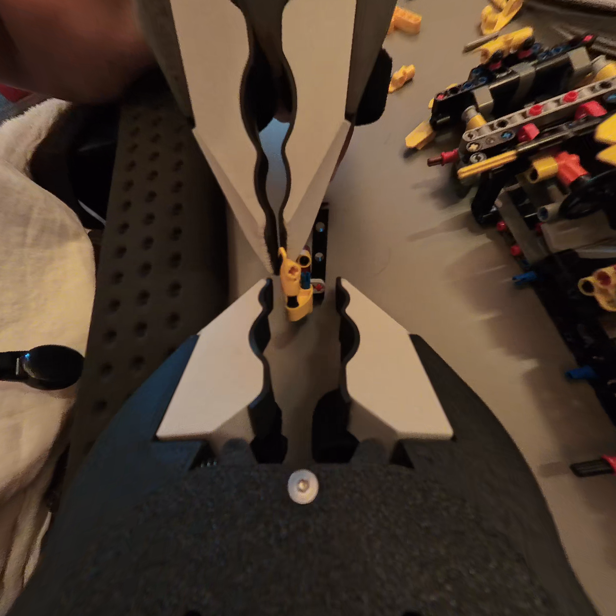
Distance (point column 2, row 302, point column 525, row 265) (centimetres)	32.8
measured depth of point column 163, row 276 (centimetres)	17.0
spatial distance point column 86, row 82 to point column 303, row 227 (centimetres)	30.7
closest between point column 2, row 302 and point column 451, row 337	point column 451, row 337
range to point column 166, row 210 (centimetres)	18.9
lens-to-point column 525, row 265 distance (centimetres)	13.5
closest between point column 303, row 227 and point column 86, row 82	point column 303, row 227
